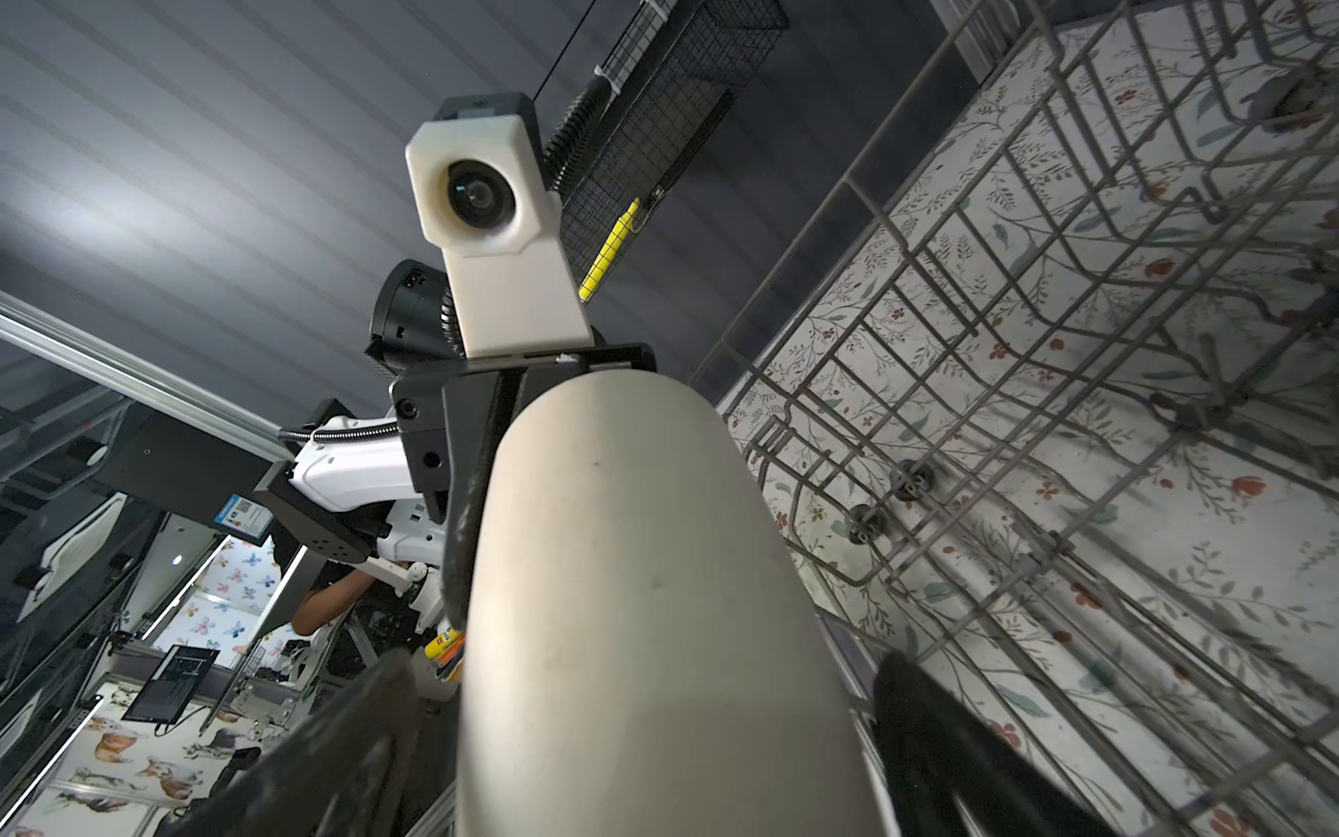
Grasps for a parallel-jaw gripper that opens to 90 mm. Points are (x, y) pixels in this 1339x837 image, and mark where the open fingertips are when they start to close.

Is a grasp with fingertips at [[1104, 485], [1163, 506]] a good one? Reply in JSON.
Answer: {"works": true}

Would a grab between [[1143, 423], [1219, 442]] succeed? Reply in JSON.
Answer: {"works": false, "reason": "slips"}

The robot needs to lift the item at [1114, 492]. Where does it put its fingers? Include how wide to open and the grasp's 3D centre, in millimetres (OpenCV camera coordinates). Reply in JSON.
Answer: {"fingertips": [[1102, 476], [1160, 490]], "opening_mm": 27, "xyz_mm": [299, 43, 288]}

